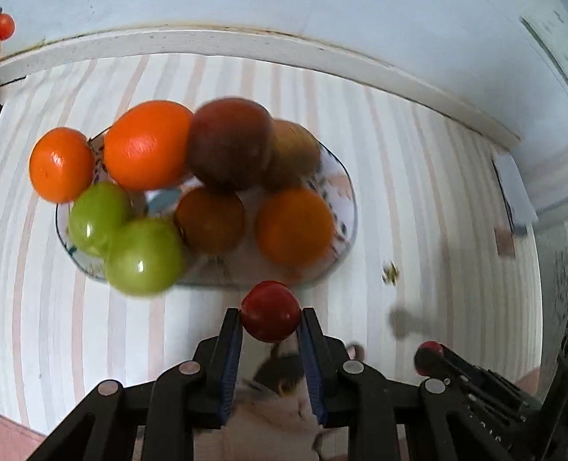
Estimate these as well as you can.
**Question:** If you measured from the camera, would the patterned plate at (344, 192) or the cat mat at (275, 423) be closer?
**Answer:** the cat mat

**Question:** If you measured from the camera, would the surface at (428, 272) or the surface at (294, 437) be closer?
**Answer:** the surface at (294, 437)

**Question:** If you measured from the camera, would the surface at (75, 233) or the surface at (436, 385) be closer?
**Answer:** the surface at (436, 385)

